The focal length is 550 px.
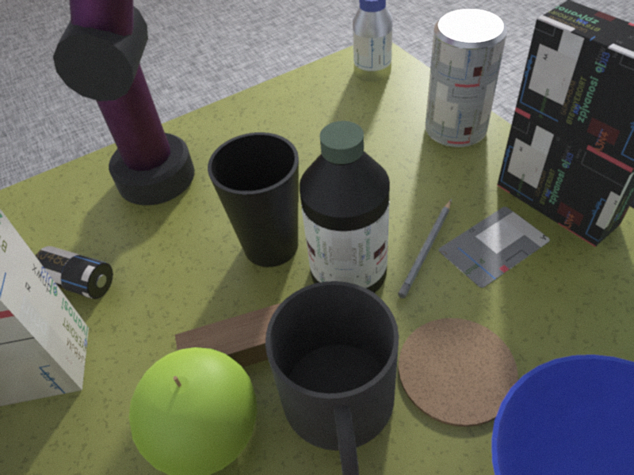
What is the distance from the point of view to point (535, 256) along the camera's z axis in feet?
1.594

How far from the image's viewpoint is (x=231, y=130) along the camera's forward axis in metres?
0.632

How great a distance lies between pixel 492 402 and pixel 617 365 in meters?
0.087

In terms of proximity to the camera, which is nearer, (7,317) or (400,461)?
(7,317)

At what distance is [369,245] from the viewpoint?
0.420 metres

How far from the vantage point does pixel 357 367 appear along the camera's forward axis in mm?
425

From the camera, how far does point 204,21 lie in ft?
8.615

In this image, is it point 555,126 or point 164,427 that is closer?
point 164,427

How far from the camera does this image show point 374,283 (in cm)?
46.1

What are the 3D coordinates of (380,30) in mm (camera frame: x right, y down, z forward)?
(72, -233, 623)

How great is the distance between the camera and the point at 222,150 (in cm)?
45.2

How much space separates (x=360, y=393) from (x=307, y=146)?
338 mm

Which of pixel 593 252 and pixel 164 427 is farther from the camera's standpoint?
pixel 593 252

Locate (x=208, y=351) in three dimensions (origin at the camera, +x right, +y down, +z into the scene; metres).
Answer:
(-0.073, 0.077, 0.374)

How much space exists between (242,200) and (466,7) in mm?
2455

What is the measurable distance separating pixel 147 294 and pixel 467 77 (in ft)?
1.159

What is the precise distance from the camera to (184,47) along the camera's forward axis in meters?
2.490
